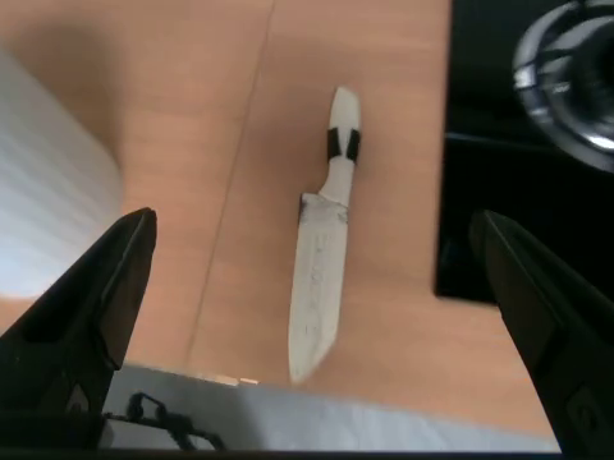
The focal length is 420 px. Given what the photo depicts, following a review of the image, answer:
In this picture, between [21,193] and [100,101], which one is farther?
[100,101]

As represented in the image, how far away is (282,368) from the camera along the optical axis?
13.41 inches

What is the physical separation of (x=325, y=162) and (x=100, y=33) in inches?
12.31

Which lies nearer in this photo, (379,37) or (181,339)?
(181,339)

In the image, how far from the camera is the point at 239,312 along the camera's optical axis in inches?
13.99

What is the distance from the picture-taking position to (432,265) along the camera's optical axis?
0.375 m

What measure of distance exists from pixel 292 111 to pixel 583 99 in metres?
0.284

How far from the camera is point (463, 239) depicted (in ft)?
1.250

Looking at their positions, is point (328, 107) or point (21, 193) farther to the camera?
point (328, 107)

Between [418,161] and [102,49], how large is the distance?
0.372 m

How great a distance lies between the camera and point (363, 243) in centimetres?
38.0

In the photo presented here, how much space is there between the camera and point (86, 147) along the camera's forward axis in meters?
0.335

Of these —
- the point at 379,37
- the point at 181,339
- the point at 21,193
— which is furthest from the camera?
the point at 379,37

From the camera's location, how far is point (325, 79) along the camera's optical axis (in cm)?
44.7

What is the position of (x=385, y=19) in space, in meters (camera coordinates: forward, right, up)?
(0.479, 0.089, 0.239)

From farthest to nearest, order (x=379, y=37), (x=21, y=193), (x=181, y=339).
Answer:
(x=379, y=37)
(x=181, y=339)
(x=21, y=193)

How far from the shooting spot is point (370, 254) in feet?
1.235

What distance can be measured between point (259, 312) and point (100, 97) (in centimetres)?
29.0

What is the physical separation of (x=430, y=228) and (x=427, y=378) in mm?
131

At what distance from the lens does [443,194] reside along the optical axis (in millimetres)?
398

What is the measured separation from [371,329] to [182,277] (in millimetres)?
170

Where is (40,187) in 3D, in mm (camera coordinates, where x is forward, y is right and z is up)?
(275, -183, 29)

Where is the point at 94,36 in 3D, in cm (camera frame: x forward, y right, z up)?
(47.0, -24.8, 22.6)
